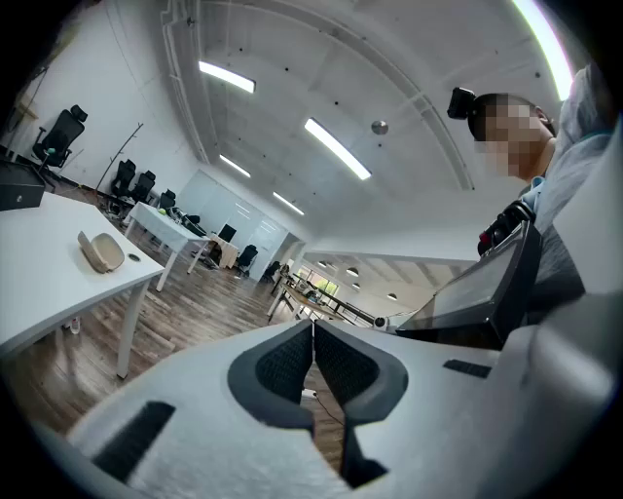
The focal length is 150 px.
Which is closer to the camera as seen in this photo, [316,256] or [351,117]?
[351,117]

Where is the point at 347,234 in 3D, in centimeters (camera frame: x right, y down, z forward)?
(99.5, -38.2, 413.5)

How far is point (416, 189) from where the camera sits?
2.553 meters

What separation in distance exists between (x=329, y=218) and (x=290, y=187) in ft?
6.289

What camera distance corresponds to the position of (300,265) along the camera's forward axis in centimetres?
543.0

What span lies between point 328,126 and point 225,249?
4.082 m

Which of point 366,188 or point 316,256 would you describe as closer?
point 366,188

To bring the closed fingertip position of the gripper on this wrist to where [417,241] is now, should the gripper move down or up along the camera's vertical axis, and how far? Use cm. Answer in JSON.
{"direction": "up", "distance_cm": 16.4}

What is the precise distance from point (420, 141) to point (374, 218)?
6.709ft

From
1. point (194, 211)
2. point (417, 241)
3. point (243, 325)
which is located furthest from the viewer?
point (194, 211)

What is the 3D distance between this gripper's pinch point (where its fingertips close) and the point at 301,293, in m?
2.626

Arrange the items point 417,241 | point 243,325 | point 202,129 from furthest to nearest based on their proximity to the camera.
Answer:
1. point 202,129
2. point 417,241
3. point 243,325

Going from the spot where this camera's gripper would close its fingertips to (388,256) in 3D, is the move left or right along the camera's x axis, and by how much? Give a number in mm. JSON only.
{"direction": "right", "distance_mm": 1441}

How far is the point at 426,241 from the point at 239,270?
5137 mm

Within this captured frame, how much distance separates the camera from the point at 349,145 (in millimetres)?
2513

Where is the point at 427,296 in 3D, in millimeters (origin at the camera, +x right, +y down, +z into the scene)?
(4497, 1914, 4713)

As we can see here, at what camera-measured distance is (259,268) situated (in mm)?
5110

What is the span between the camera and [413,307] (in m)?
4.904

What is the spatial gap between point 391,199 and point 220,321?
409.2cm

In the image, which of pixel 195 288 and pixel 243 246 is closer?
pixel 195 288

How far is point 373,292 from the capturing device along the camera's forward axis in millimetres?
6233

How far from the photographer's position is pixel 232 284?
319.7cm

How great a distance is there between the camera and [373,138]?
6.944 feet

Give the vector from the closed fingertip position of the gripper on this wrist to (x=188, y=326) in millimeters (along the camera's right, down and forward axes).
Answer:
(-1260, 739, 1011)

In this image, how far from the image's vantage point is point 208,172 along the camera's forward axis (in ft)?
14.210

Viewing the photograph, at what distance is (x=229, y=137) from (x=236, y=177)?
56.19 inches

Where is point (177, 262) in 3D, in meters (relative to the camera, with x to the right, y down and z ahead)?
(-2.570, 0.286, 2.227)
